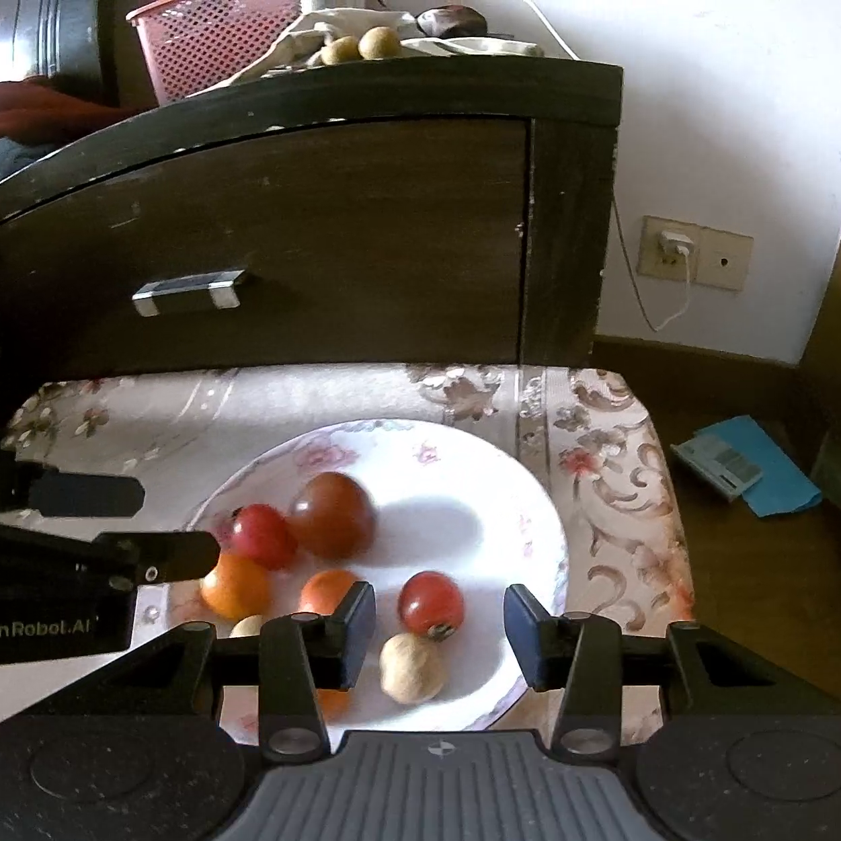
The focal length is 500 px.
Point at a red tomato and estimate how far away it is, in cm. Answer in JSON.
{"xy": [432, 602], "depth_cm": 18.5}
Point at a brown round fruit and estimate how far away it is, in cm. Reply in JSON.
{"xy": [331, 514], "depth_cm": 20.5}
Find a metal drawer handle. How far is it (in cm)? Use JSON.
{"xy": [200, 292], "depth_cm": 27.4}
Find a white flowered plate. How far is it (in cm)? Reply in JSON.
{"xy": [462, 511], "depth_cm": 23.3}
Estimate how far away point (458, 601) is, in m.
0.187
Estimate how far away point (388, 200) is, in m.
0.241
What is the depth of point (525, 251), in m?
0.254
